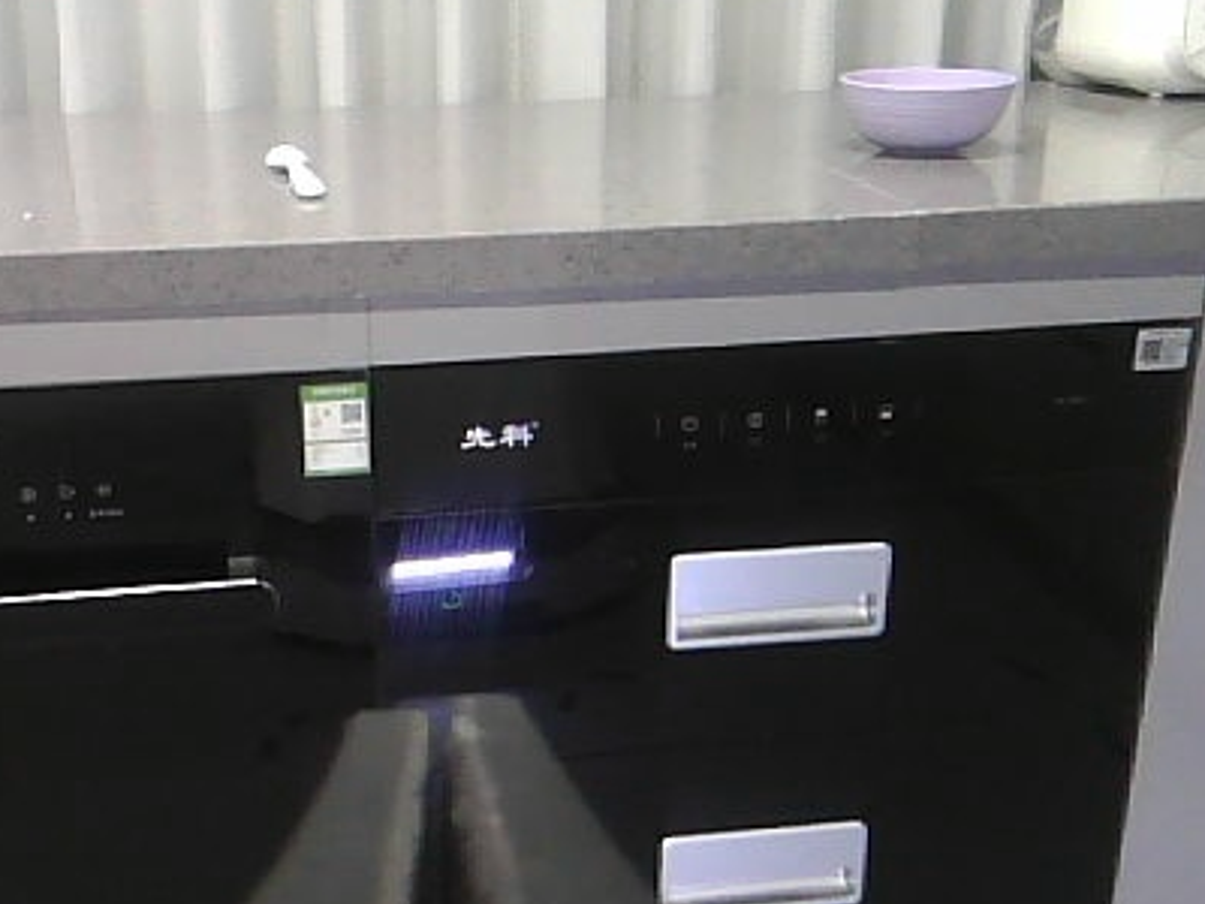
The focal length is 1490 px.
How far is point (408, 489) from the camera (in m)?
1.01
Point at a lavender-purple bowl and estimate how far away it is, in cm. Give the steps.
Location: (920, 106)
Edge pixels: (848, 109), (1001, 109)
Size in the image = 1001 - 848 = 153 px
True size: about 11.2 cm
Depth = focal length * true size / size in the image = 1490 * 11.2 / 153 = 109.1 cm
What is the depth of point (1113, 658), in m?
1.13
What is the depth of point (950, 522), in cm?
107.4
